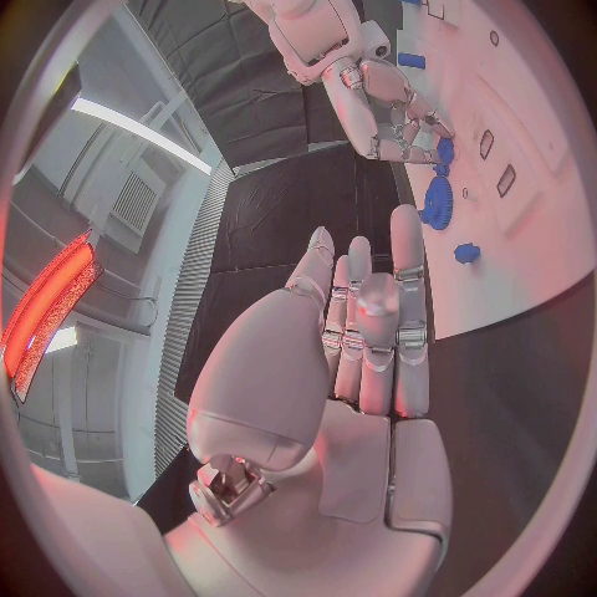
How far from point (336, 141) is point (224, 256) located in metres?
1.025

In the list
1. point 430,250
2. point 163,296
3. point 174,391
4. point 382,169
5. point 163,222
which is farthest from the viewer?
point 163,222

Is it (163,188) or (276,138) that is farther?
(163,188)

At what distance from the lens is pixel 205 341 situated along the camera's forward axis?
993 millimetres

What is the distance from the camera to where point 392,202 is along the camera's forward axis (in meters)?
0.732

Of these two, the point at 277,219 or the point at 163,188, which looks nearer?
the point at 277,219

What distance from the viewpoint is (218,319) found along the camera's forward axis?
3.256ft

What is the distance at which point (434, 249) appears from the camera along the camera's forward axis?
200mm

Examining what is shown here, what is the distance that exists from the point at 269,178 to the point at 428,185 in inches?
45.93

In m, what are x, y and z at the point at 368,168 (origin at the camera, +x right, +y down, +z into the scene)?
(0.390, -0.603, 0.825)

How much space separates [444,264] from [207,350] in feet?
3.815

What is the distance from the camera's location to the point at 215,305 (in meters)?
1.028

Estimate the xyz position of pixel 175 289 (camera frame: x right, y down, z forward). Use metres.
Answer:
(-1.159, -0.069, 1.314)

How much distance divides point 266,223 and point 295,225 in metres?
0.212

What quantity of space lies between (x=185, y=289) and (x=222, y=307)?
0.551 meters

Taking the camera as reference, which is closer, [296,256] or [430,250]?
[430,250]

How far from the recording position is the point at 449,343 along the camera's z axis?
17.2 cm

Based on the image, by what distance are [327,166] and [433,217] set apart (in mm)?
961

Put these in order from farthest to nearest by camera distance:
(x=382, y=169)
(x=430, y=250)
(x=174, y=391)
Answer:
(x=174, y=391) → (x=382, y=169) → (x=430, y=250)

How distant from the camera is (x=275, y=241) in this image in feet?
3.130

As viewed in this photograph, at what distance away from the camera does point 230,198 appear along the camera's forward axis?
4.113ft

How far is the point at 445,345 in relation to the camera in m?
0.181

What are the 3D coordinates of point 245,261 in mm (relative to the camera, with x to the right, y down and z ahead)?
(-347, -183, 1010)
